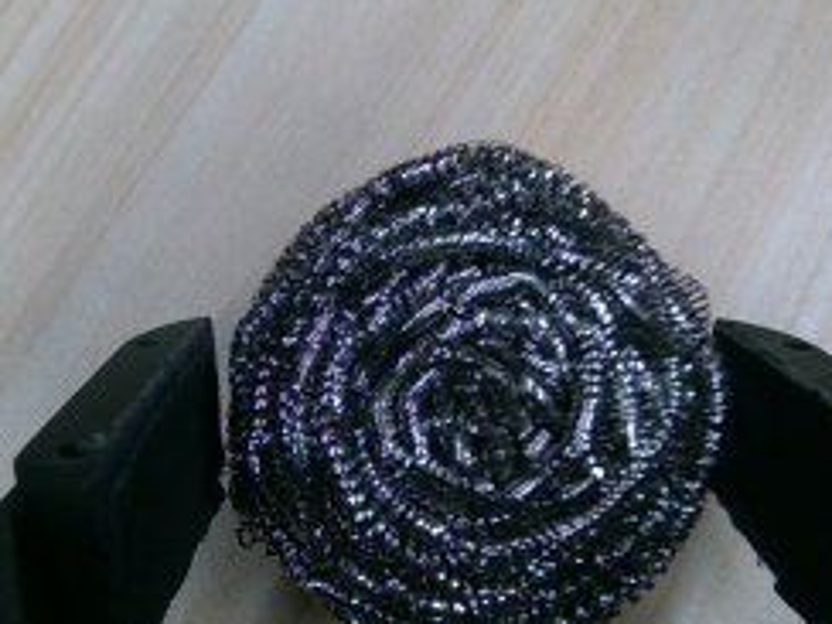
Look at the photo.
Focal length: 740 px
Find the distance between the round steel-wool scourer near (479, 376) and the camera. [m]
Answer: ~0.078 m
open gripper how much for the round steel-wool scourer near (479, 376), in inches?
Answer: ~2.2 in
